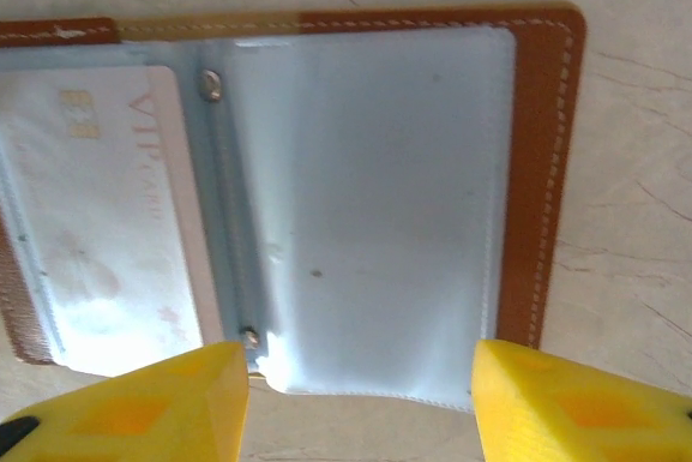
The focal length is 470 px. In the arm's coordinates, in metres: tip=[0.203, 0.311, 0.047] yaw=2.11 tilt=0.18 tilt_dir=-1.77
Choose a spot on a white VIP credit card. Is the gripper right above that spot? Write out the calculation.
White VIP credit card: at (85, 149)
Where the gripper would land: (370, 298)
Offset right in the image ≈ -0.068 m
Offset up in the image ≈ 0.036 m
Image right, in the arm's axes = (cos(yaw), sin(yaw)) = (cos(2.11), sin(2.11)) = (-0.513, 0.858)
Image up, in the arm's axes = (-sin(yaw), cos(yaw)) = (-0.858, -0.513)
Move = offset right · image right + offset up · image up = -0.068 · (-0.513, 0.858) + 0.036 · (-0.858, -0.513) = (0.004, -0.077) m
Goal = tip + move = (0.203, 0.311) + (0.004, -0.077) = (0.207, 0.234) m
Distance to move = √(0.004² + (-0.077)²) = 0.077 m
Lined up (within 0.02 m)? 0.077 ≥ 0.02, so no
